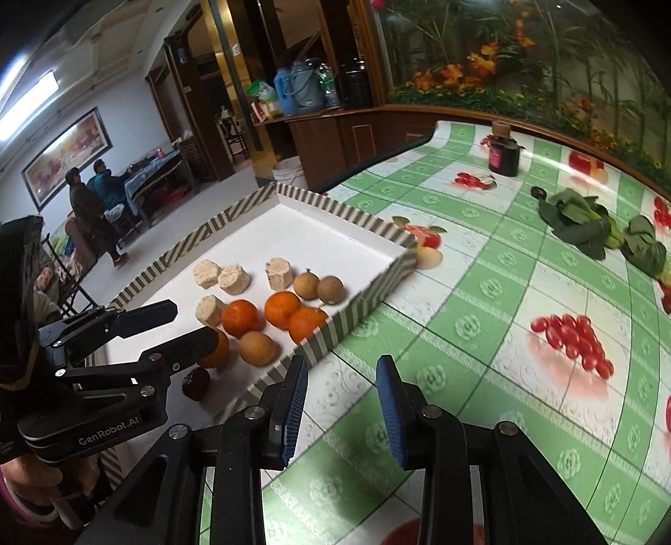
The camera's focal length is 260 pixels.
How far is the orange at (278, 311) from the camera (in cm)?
21.1
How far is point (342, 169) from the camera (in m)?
1.417
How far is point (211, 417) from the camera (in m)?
0.165
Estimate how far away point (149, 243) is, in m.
2.388
